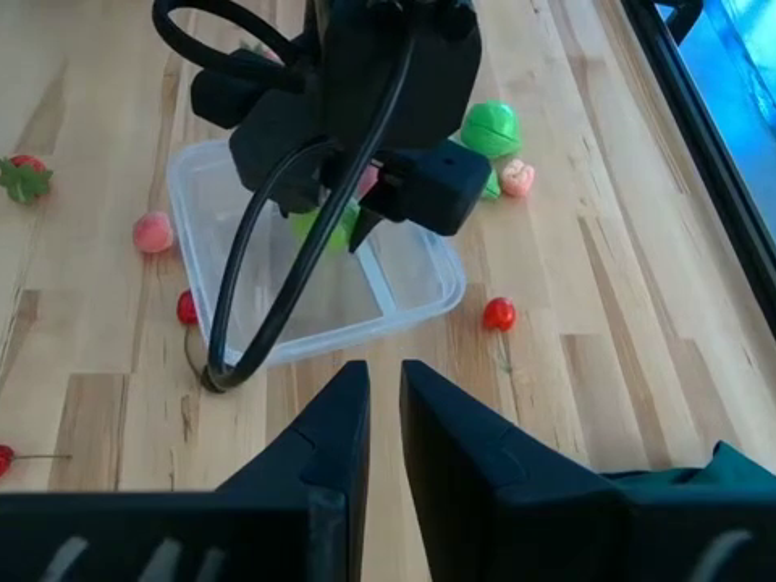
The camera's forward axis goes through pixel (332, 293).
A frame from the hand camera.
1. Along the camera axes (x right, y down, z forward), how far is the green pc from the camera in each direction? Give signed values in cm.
(13.4, -14.6, 45.4)
